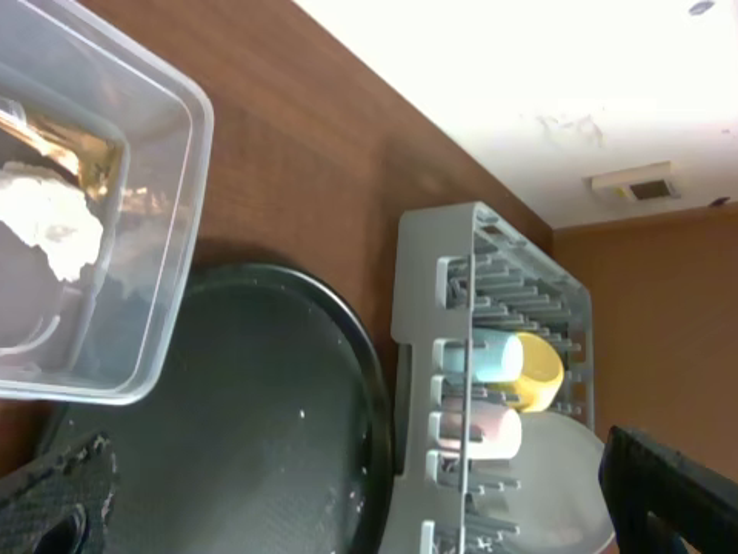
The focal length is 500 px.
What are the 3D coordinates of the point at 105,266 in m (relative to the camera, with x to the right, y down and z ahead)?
(-0.175, -0.007, 0.327)

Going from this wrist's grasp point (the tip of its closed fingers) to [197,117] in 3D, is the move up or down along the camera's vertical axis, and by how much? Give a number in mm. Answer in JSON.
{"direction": "up", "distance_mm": 128}

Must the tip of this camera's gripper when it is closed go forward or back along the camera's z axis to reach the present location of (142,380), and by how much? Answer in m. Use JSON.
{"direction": "forward", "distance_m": 0.157}

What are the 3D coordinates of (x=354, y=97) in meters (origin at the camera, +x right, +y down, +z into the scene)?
(-0.017, -0.212, 0.592)

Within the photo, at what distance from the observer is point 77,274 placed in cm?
31.5

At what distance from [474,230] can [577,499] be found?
361 mm

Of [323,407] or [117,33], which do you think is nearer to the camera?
[117,33]

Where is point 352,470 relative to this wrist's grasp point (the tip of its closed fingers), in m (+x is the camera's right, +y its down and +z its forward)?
(-0.015, 0.169, 0.428)

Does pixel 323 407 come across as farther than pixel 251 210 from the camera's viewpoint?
Yes

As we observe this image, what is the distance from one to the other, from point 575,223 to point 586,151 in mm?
315

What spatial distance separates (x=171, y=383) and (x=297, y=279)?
145 millimetres

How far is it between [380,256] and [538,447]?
32.4 centimetres

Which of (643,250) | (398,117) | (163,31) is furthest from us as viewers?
(643,250)

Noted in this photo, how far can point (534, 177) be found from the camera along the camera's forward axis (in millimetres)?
883

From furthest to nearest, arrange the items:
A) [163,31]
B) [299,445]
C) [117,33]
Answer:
[299,445] → [163,31] → [117,33]

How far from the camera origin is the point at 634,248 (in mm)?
1018

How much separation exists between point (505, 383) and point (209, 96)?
0.502 m

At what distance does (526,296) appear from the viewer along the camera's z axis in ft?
2.682

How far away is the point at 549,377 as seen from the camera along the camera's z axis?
688 mm

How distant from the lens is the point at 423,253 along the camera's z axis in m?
0.607

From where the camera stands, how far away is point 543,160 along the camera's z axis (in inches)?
32.29

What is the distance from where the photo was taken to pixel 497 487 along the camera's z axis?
592mm

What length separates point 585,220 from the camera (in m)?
1.048

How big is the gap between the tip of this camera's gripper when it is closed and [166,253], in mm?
222

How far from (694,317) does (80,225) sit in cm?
100.2

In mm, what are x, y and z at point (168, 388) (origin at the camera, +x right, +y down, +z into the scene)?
(-150, 83, 371)

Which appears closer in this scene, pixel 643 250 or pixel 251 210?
pixel 251 210
